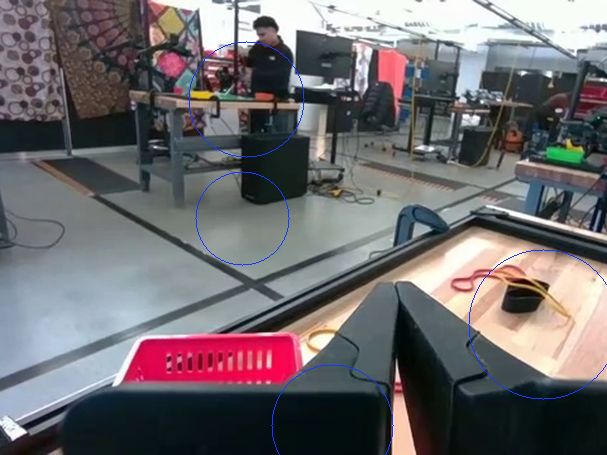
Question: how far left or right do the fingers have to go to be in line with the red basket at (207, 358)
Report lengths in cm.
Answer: 12.0 centimetres to the left

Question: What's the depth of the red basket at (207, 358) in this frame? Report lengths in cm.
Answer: ~29.0 centimetres

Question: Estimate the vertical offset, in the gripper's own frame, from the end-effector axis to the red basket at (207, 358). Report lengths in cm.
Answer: 12.8 centimetres down

